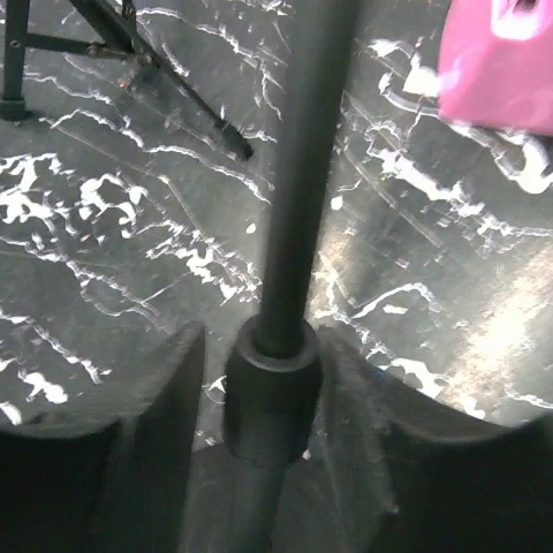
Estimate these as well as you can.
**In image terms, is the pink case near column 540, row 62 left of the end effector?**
No

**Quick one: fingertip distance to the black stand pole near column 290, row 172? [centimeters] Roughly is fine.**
7 cm

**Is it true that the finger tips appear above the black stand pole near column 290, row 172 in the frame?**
No

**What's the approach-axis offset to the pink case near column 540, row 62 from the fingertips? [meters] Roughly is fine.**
0.11 m

